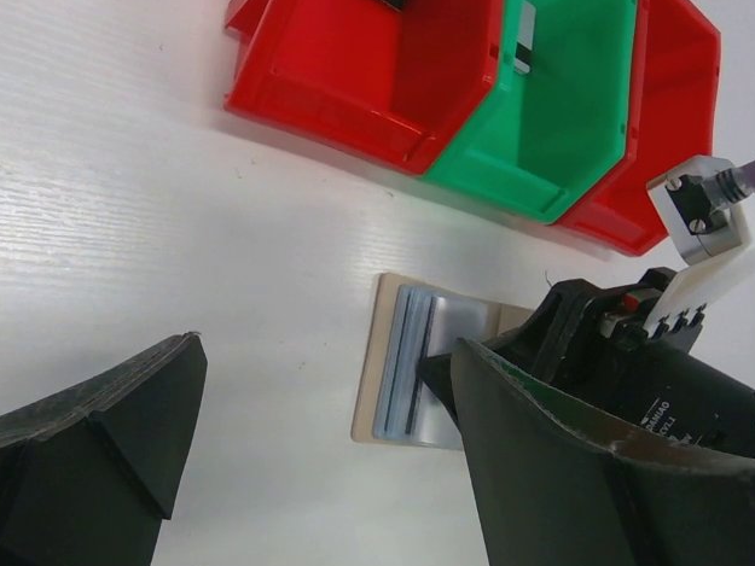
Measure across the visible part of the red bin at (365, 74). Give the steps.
Actual size ≈ 12.6 cm
Edges: (233, 85), (493, 85)
Size in pixels = 493 − 233 = 260 px
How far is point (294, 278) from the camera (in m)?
0.29
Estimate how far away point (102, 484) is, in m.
0.09
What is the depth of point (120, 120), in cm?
24.1
